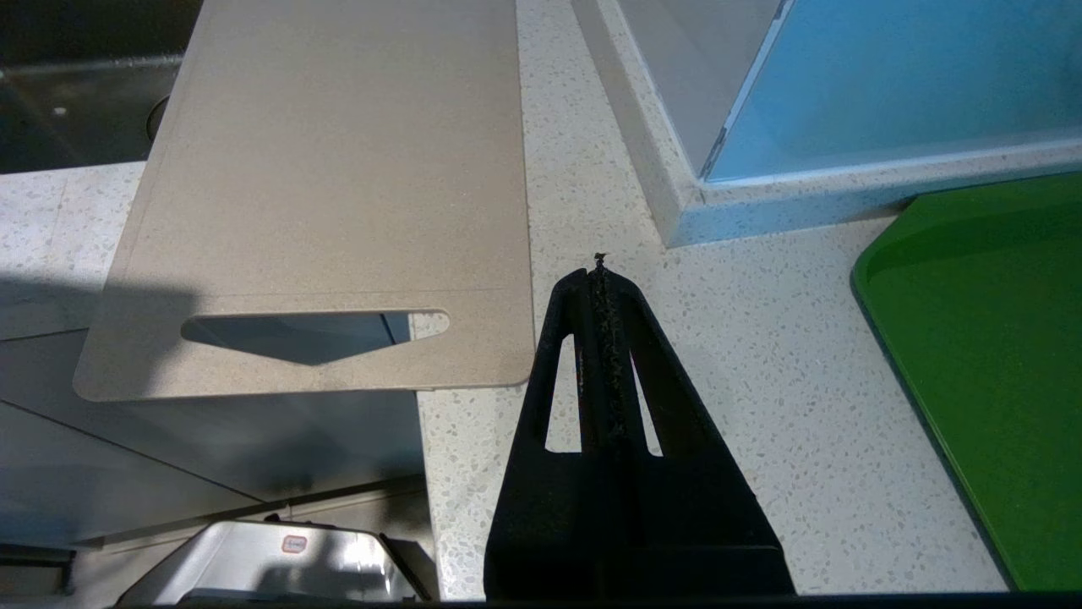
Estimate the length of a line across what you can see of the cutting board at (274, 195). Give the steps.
Real size ≈ 25.9 cm
Endpoints: (133, 201), (524, 186)
Apparent size = √((524 - 133)² + (201 - 186)²) = 391 px
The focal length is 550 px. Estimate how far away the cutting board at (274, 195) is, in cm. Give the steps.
Depth = focal length · real size / apparent size = 550 · 25.9 / 391 = 36.4 cm
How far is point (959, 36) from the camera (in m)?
0.270
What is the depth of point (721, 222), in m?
0.351
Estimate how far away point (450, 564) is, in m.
0.271
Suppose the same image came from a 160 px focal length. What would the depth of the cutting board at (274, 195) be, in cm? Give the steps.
Depth = focal length · real size / apparent size = 160 · 25.9 / 391 = 10.6 cm
